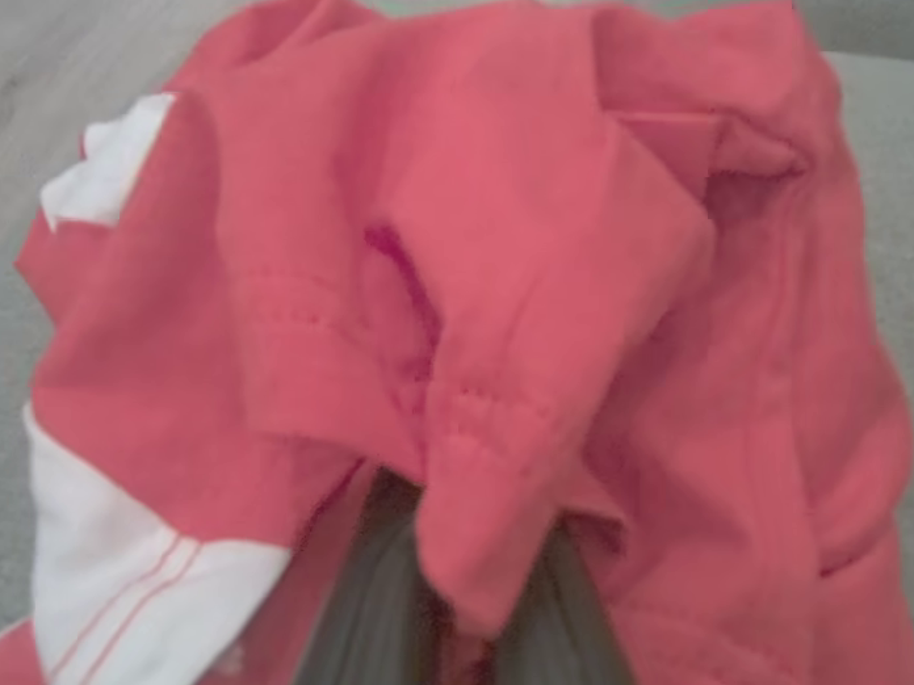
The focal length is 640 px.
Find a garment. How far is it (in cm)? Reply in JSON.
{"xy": [536, 273], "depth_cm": 7.4}
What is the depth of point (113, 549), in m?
0.09
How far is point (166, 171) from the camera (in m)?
0.11
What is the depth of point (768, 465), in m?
0.09
